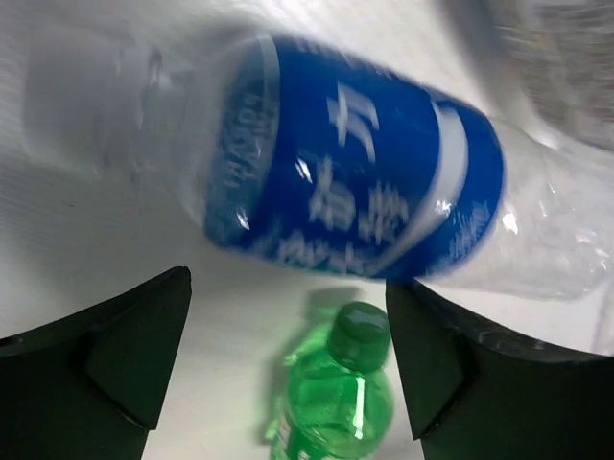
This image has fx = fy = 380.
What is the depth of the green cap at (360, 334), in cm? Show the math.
Real span ≈ 3.3 cm
Endpoints: (352, 369), (368, 304)
Span in the image = sqrt((368 - 352)^2 + (369 - 304)^2) = 67 px
Depth = focal length * real span / span in the image = 380 * 3.3 / 67 = 18.7 cm
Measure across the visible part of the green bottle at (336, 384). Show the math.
Real span ≈ 6.0 cm
Endpoints: (289, 374), (393, 398)
Span in the image = sqrt((393 - 289)^2 + (398 - 374)^2) = 107 px
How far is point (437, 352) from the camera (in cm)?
9.1
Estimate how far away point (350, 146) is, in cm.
8.8
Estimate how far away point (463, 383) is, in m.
0.076
